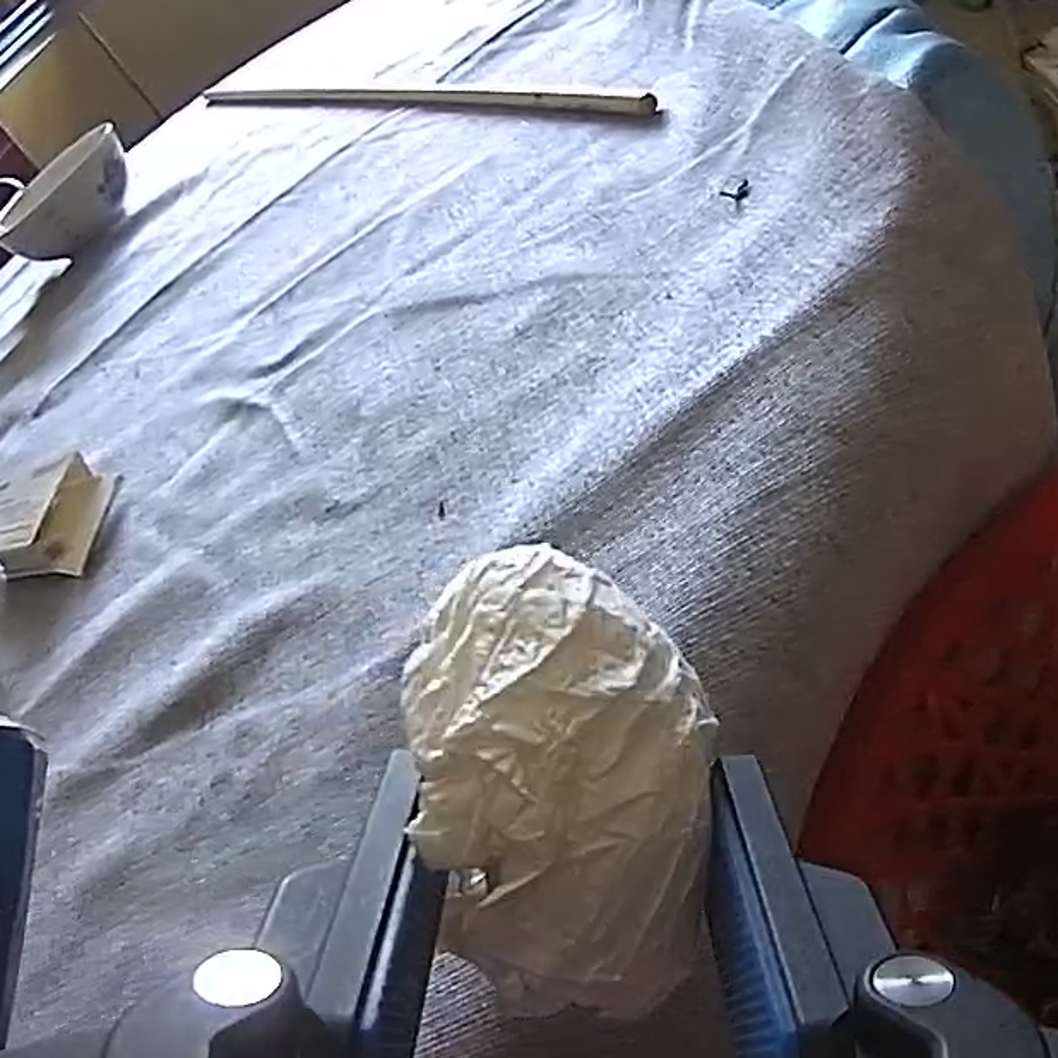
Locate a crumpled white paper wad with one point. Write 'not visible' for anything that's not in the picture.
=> (558, 767)
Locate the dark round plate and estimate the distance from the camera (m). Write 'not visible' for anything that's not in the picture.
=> not visible
